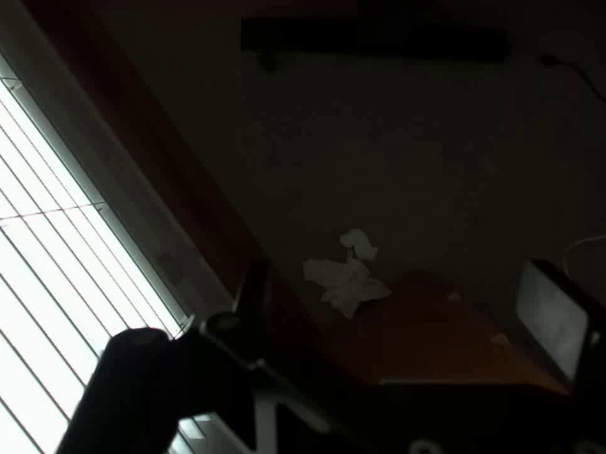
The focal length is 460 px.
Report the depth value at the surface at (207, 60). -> 4.3 ft
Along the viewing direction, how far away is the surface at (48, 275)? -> 1.7 ft
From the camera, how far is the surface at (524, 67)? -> 4.1 ft
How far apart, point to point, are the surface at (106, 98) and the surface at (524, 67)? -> 3.9 ft
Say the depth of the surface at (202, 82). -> 4.4 ft
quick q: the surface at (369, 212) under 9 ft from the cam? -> yes
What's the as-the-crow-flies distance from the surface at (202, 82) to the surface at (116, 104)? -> 0.9 ft
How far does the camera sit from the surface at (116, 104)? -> 4.4 ft
